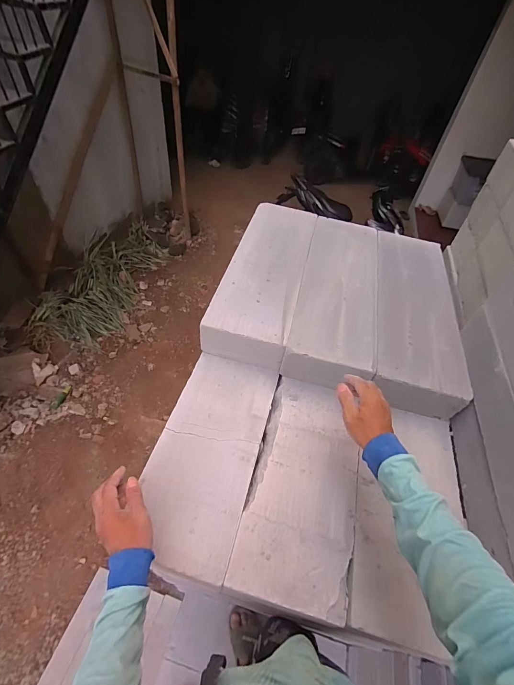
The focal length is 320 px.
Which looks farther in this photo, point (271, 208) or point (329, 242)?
point (271, 208)

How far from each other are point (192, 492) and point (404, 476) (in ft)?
1.173

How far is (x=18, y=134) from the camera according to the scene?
184.7 centimetres

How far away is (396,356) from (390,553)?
38.2cm

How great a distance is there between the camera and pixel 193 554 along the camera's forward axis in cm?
52.4

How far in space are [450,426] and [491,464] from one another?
0.162m

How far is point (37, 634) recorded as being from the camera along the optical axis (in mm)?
1711

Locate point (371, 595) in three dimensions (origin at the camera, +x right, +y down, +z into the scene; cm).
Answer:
(18.3, 40.5, 51.5)

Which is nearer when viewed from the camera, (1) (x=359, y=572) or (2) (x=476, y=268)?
(1) (x=359, y=572)

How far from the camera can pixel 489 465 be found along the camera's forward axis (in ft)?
1.898

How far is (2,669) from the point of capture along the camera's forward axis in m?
1.605

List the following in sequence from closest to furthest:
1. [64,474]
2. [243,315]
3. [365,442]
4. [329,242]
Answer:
[365,442] → [243,315] → [329,242] → [64,474]

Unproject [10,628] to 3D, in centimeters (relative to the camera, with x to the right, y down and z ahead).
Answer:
(-134.5, 156.3, 172.4)

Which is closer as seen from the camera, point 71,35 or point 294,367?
point 294,367

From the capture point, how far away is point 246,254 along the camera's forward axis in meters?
0.886

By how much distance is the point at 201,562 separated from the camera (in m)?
0.519

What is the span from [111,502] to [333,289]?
0.661 meters

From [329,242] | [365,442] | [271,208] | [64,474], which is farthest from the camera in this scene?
[64,474]

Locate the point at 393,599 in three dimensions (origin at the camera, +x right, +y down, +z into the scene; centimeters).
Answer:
(21.8, 40.9, 51.2)

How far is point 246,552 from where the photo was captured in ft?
1.744

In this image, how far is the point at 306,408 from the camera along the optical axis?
722 mm

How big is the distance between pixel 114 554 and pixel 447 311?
2.864 feet

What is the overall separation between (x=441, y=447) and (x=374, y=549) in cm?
27.6
